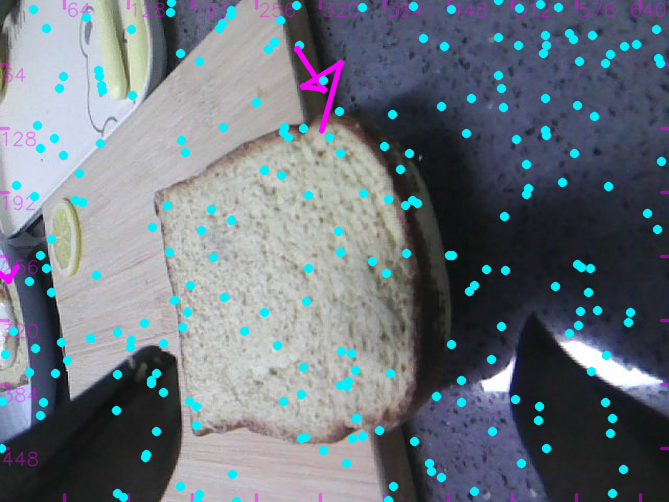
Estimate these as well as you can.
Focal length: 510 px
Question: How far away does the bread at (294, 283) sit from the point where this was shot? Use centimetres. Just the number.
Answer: 18.2

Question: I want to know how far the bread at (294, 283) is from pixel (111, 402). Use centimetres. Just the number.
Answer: 9.7

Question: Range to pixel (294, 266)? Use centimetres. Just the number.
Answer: 18.2

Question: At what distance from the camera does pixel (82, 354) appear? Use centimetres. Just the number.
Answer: 38.9

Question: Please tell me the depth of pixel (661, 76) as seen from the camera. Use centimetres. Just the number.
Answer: 13.1

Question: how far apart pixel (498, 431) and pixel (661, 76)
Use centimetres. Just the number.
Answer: 11.3

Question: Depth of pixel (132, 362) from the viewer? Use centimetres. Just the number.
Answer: 10.4

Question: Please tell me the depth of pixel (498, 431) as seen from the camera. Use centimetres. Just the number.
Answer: 16.7

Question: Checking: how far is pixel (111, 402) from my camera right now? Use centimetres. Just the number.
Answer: 8.8

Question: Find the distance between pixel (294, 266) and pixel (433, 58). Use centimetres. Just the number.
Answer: 8.6

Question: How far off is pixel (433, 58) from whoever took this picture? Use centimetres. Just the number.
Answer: 17.8

